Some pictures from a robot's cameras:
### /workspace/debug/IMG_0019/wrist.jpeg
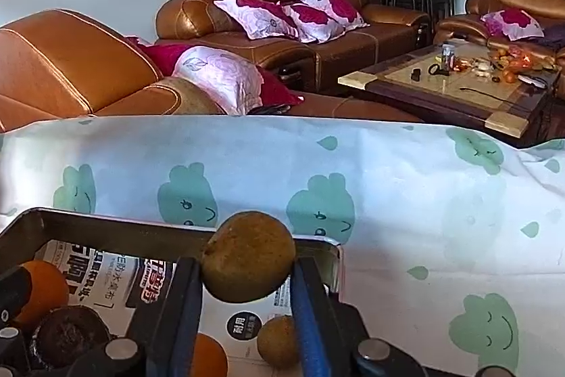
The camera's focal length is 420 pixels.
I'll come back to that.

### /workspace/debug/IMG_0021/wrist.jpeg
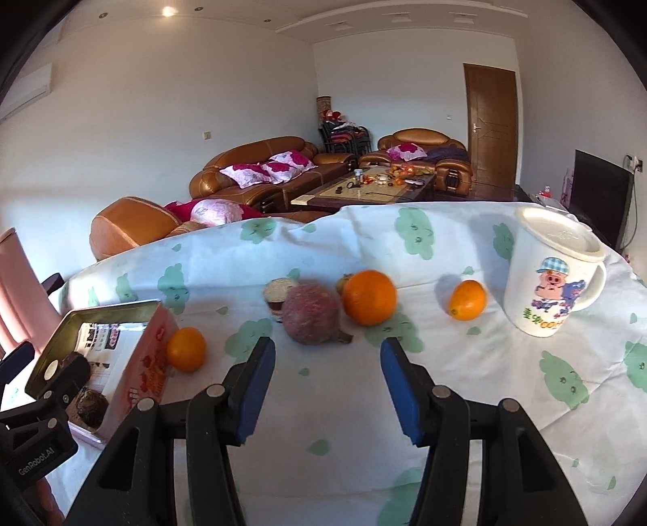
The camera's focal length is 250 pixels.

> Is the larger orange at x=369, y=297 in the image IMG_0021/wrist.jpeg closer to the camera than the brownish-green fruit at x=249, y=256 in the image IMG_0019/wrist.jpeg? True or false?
false
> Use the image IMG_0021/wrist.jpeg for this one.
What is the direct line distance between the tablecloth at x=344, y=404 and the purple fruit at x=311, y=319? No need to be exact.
7 cm
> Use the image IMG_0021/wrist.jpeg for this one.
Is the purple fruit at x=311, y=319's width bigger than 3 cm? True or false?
true
